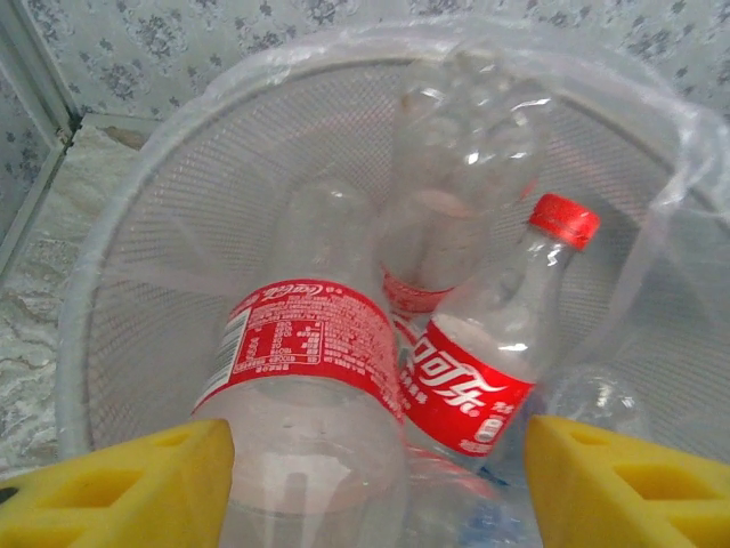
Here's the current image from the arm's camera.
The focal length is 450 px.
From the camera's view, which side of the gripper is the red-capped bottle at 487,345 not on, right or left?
left

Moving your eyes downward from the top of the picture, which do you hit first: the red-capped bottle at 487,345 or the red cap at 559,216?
the red cap

